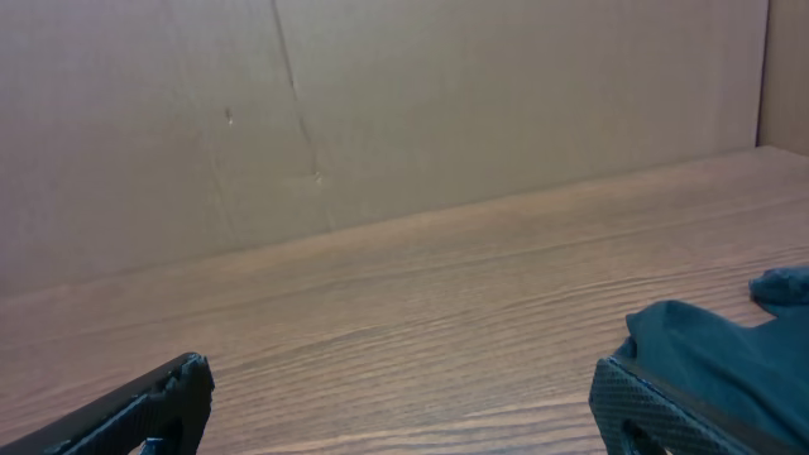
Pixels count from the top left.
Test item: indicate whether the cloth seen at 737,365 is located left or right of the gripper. right
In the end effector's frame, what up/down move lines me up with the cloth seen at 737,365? 0.116 meters down
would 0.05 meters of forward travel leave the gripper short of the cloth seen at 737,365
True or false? true
